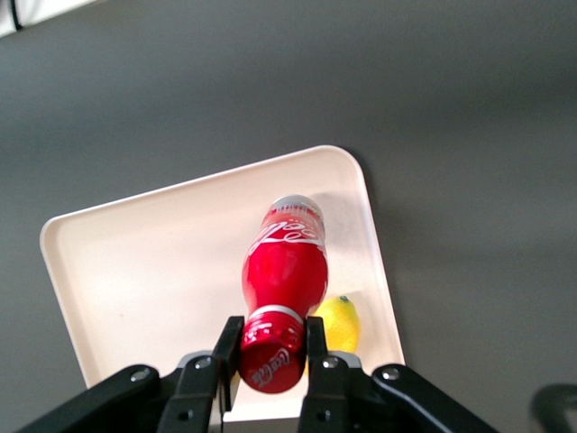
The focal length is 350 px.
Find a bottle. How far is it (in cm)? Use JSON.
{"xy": [284, 276], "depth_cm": 16.0}
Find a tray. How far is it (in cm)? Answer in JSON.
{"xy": [153, 262], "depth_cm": 37.2}
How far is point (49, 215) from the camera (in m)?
0.39
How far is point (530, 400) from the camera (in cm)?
31.4
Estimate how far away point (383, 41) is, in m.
0.29
